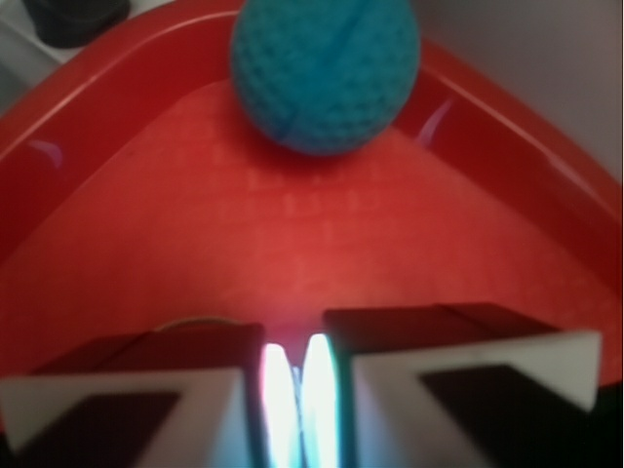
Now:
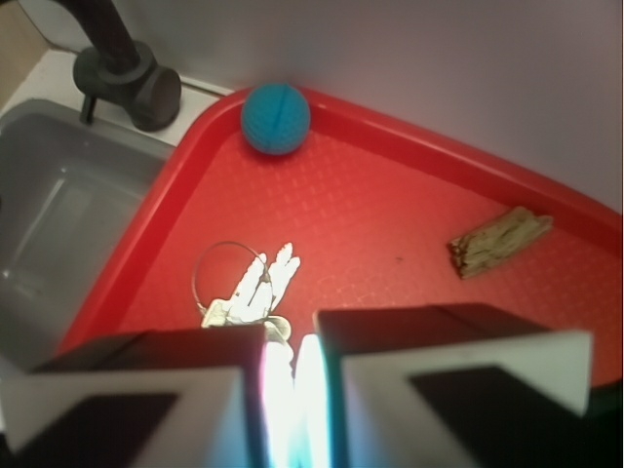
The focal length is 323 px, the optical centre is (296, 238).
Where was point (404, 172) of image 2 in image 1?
[570, 269]
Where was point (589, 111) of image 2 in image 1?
out of view
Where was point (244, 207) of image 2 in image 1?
[185, 263]
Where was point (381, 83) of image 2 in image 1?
[602, 57]
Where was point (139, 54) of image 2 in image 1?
out of view
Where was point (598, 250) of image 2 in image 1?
out of view
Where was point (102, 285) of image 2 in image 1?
out of view
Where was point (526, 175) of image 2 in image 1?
out of view
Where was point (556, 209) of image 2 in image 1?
out of view
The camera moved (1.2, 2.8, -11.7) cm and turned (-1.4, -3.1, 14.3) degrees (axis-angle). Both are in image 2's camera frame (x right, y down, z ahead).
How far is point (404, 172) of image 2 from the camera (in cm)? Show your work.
In image 1: (570, 269)
Lens distortion: too large to triangulate
Estimated depth ≈ 19.3 cm
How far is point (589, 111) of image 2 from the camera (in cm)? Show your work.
In image 1: out of view, so can't triangulate
Estimated depth ≈ 13.4 cm
